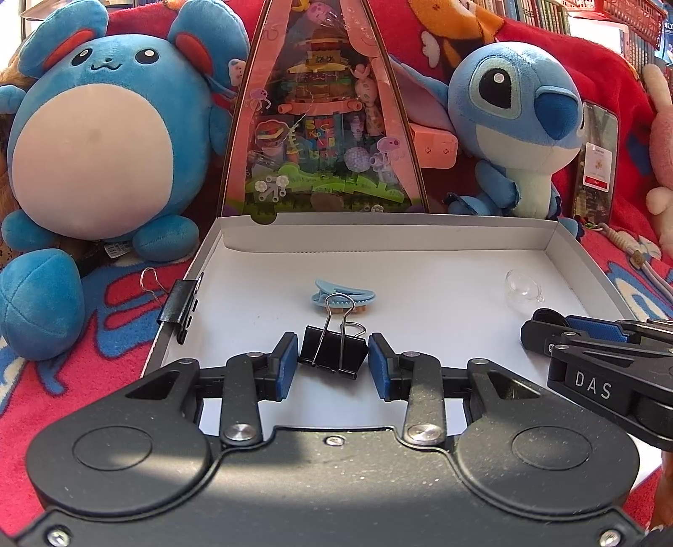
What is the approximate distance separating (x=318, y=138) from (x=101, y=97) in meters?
0.168

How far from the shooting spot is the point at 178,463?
4.5cm

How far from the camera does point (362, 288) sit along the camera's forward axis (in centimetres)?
21.4

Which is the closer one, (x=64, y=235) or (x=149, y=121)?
(x=149, y=121)

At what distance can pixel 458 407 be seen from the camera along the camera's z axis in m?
0.140

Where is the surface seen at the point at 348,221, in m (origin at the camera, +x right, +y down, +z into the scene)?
(0.011, -0.032, 0.234)

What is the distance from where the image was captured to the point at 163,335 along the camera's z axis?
0.467 ft

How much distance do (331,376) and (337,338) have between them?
2.1cm

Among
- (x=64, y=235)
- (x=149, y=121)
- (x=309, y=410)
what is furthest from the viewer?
(x=64, y=235)

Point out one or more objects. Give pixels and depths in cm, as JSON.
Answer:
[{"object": "black binder clip", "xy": [332, 352], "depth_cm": 15.9}, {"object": "white box", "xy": [379, 238], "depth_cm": 24.0}, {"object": "round blue plush", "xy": [93, 147], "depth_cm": 15.5}, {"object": "light blue hair clip", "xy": [343, 297], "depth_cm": 19.3}, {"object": "pink toy package", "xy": [324, 126], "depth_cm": 22.2}]

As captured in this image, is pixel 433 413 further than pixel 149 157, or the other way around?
pixel 149 157

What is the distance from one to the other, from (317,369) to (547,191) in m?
0.251

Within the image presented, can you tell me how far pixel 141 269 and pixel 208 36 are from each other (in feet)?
0.640

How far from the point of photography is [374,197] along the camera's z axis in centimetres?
24.5

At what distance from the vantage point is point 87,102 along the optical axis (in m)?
0.142

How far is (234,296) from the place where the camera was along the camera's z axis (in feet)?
0.665

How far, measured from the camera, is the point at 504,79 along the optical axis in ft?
0.600

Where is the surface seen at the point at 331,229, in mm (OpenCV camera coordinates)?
(-2, -27, 235)
